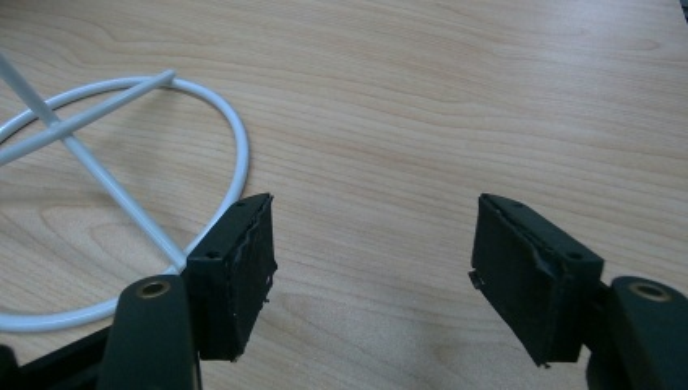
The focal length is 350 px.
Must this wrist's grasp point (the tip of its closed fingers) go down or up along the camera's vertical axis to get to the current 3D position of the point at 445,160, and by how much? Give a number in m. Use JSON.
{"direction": "up", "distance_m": 0.023}

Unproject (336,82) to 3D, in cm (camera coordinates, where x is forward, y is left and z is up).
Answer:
(20.1, 0.4, 6.4)

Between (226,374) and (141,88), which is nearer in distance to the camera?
(226,374)

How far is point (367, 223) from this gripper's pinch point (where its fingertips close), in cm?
3.8

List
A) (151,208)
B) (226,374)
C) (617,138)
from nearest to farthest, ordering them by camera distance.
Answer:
1. (226,374)
2. (151,208)
3. (617,138)

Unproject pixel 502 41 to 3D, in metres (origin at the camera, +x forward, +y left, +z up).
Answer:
(0.221, -0.100, 0.097)

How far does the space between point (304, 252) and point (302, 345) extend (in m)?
0.035

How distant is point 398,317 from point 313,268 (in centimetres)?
3.7

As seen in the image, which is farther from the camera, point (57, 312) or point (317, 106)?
point (317, 106)

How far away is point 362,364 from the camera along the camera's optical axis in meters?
0.120

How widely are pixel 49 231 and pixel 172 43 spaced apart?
0.135 metres

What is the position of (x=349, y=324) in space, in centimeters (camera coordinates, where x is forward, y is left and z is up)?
(12.8, -0.2, -4.7)

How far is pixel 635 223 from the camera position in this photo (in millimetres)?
149

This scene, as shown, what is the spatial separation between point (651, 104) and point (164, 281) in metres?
0.244

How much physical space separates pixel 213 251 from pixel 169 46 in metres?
0.204

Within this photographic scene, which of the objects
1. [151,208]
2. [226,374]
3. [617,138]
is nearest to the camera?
[226,374]

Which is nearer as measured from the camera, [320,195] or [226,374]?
[226,374]

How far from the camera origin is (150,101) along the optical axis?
0.193 meters

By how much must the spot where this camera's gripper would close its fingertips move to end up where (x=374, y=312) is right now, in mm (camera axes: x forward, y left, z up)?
(17, -2, -37)

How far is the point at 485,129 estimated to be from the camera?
180 millimetres

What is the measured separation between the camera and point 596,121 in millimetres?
182

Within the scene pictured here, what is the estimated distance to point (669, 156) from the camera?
0.554 ft

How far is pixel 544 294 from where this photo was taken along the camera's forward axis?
0.070 m

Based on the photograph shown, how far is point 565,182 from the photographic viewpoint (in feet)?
0.528

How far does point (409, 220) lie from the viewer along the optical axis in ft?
0.496

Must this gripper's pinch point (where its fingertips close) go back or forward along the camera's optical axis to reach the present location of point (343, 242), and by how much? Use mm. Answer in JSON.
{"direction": "forward", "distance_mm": 33}
